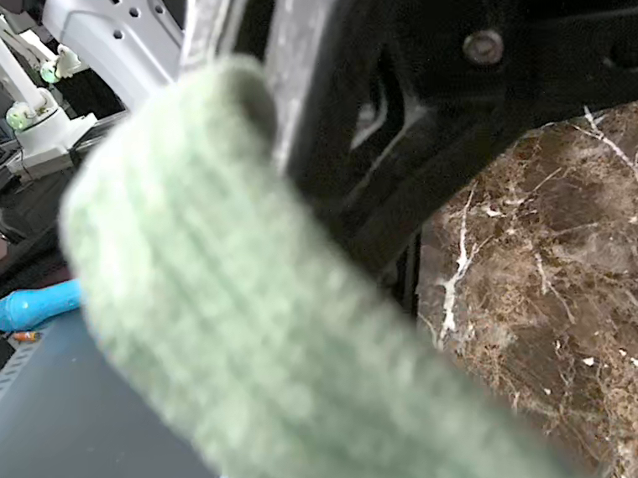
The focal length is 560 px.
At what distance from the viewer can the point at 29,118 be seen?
47.09 inches

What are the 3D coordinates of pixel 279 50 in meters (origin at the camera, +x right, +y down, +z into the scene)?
(-0.004, -0.020, 0.063)

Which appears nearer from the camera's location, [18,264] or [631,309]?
[631,309]

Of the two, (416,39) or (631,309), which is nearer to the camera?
(416,39)

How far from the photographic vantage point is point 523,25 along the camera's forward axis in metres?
0.09

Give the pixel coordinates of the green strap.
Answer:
[304,368]

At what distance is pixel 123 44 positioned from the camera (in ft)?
1.19

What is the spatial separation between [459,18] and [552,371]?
0.36m

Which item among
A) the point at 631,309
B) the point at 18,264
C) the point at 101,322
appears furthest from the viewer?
the point at 18,264

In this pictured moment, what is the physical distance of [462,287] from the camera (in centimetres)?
49.5

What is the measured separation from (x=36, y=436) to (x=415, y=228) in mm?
610

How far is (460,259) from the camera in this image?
1.715 ft

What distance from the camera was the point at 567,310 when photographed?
429 millimetres

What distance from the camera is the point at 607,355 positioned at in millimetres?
388

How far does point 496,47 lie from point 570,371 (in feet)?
1.17

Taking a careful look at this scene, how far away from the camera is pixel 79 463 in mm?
545

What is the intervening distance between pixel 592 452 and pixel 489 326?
4.82 inches

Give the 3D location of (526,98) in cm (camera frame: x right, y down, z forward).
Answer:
(3.8, -2.4, 9.9)
